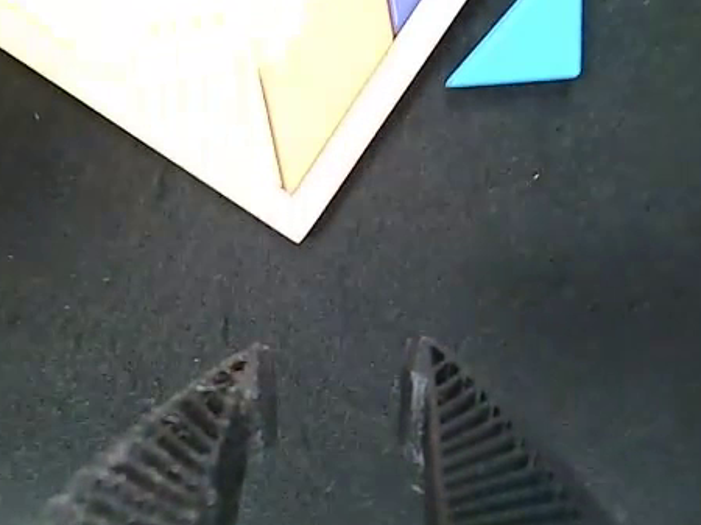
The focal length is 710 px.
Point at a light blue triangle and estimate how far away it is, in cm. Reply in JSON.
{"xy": [536, 30], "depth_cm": 18.3}
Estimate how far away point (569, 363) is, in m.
0.215
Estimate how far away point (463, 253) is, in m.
0.206
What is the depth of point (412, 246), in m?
0.205
